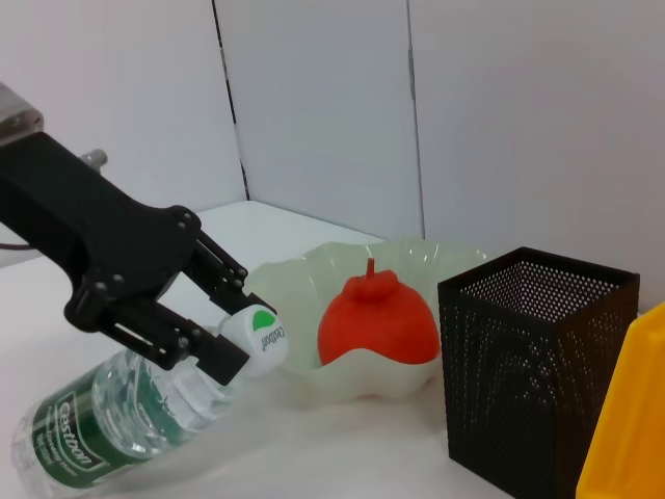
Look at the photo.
Tell me: pixel (491, 136) or pixel (641, 84), which is nearer the camera?
Answer: pixel (641, 84)
Using depth, how far is pixel (491, 136) from pixel (373, 331)?
Answer: approx. 0.233 m
Given pixel (638, 116) and pixel (413, 131), return the one closer to the camera.
Answer: pixel (638, 116)
